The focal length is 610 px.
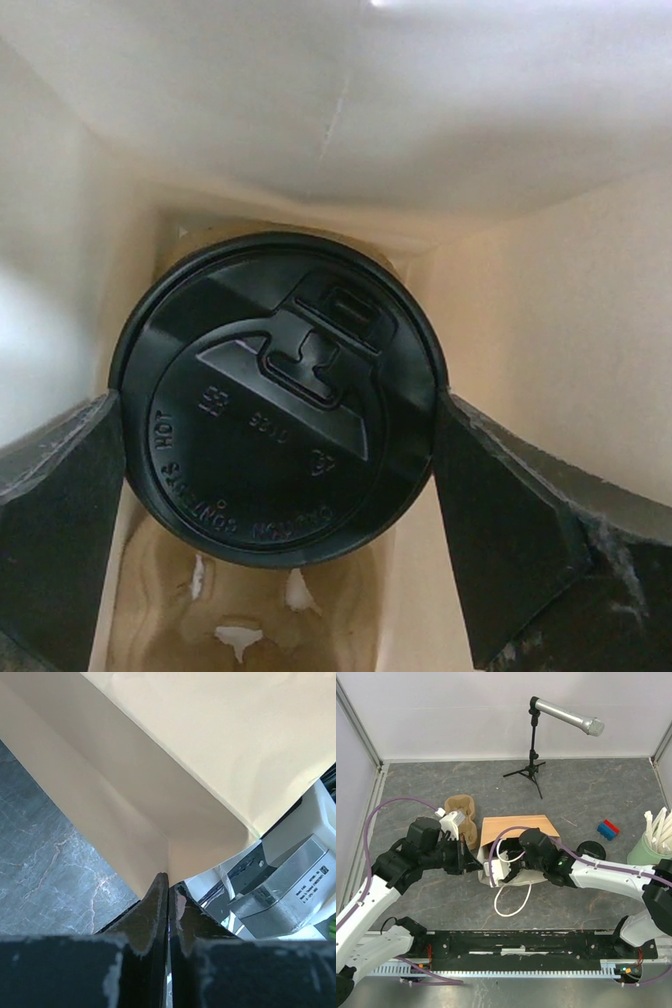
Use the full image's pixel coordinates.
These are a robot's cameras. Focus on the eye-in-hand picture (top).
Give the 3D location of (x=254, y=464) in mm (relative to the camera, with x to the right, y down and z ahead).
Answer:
(-19, 30, 139)

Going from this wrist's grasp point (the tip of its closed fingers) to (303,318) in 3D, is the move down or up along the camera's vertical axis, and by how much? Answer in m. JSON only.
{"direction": "up", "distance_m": 0.021}

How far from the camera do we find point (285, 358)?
0.139 metres

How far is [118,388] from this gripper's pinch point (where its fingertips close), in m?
0.039

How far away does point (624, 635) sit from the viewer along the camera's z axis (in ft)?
0.221

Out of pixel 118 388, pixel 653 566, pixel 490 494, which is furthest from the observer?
pixel 118 388

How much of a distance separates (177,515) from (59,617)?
41 mm

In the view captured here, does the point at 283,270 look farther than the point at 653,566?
Yes

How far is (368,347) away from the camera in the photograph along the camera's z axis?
0.461 ft

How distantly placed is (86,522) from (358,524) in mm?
62

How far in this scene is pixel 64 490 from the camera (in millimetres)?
99

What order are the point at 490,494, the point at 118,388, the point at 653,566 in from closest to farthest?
the point at 653,566 < the point at 490,494 < the point at 118,388

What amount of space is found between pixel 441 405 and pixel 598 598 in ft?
0.230

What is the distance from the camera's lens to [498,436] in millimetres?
116

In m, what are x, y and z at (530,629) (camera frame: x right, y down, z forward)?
(0.028, 0.043, 0.091)

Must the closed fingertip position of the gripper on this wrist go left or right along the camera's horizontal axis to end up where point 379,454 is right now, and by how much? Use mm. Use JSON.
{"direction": "right", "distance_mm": 24}

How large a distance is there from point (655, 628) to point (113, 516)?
0.340ft

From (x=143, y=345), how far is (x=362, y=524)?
65 millimetres

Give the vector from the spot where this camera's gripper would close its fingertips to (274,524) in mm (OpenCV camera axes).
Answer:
(-1, 27, -8)

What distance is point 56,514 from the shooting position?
0.315 ft

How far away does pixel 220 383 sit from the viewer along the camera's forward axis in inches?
5.39

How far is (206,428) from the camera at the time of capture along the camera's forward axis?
0.137 meters

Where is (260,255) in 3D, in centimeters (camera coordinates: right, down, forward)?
(-1.7, -1.8, 13.6)

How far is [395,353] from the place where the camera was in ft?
0.463
